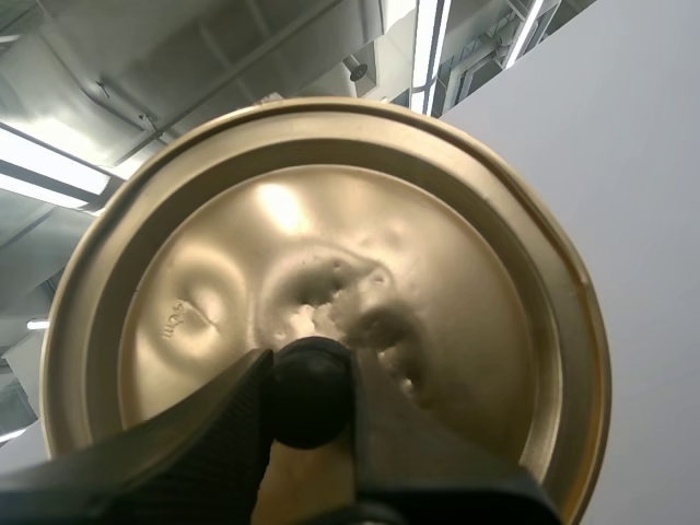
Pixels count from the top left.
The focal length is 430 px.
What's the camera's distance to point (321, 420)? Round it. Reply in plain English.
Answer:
From the lens, point (321, 420) is about 0.1 m away.
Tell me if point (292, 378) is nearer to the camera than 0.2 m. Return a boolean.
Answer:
true
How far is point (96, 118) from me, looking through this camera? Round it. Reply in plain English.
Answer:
Seen from the camera, point (96, 118) lies at a depth of 1.6 m.
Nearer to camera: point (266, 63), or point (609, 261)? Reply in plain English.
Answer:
Of point (266, 63) and point (609, 261), the one in front from the camera's view is point (609, 261).
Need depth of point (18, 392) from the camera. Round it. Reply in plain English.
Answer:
In this image, the depth of point (18, 392) is roughly 2.9 m.
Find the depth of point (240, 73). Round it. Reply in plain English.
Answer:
The camera is separated from point (240, 73) by 1.7 m.
